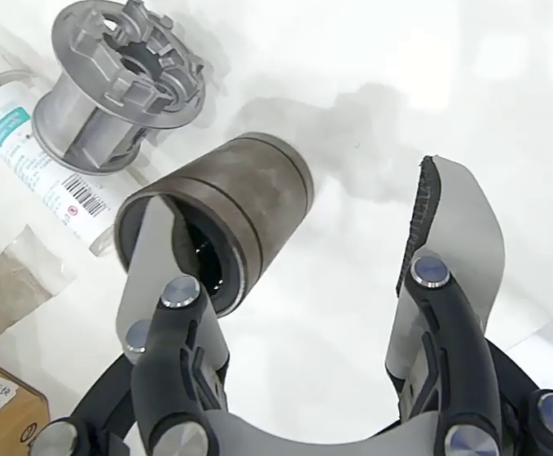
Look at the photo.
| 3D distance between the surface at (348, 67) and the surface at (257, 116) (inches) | 2 |
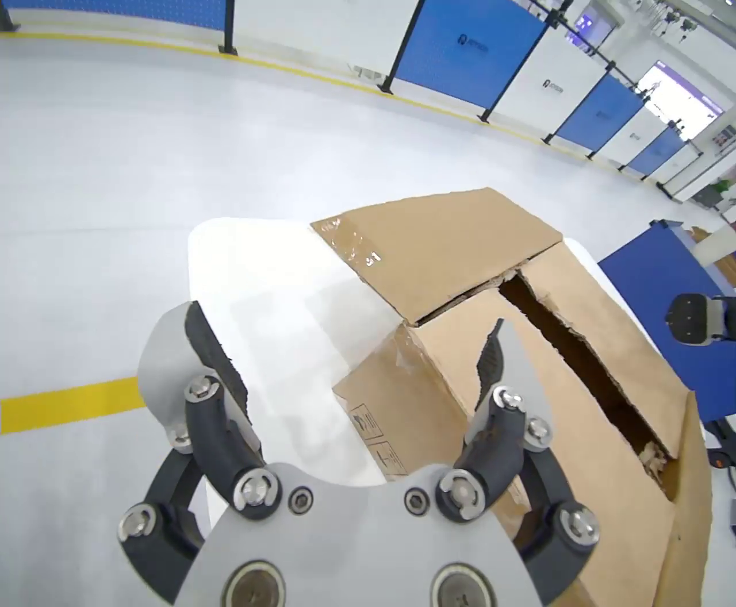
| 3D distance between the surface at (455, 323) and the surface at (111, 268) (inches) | 46 |
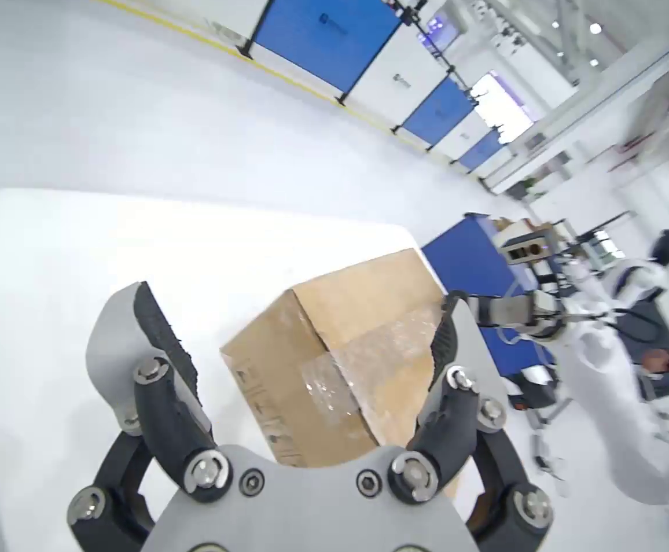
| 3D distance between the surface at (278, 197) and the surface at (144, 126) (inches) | 31 |
